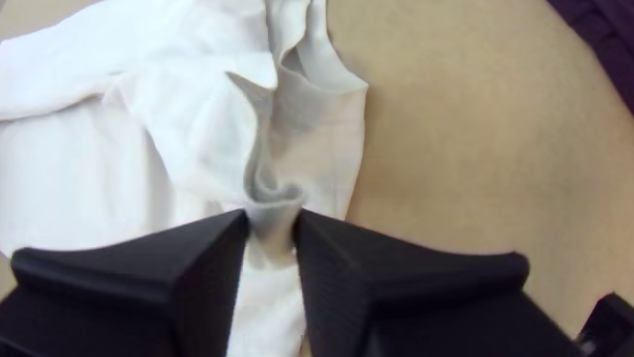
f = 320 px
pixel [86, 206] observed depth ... 9.1 inches
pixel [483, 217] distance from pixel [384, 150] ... 3.3 inches
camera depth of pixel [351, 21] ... 8.9 inches
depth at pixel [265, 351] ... 7.4 inches
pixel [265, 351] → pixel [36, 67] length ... 17.1 inches
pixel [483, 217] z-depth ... 7.5 inches
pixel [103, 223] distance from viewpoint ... 8.9 inches
